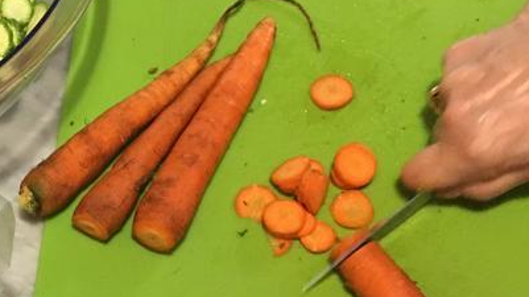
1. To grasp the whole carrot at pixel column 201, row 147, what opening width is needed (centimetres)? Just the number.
2.7
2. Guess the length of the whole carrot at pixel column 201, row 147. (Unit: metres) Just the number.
0.156
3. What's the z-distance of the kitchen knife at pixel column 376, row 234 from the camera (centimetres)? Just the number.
72.9
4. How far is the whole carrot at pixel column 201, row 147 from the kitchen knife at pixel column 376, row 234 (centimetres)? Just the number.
11.5
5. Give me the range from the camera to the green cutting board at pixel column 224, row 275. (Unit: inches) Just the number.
28.7
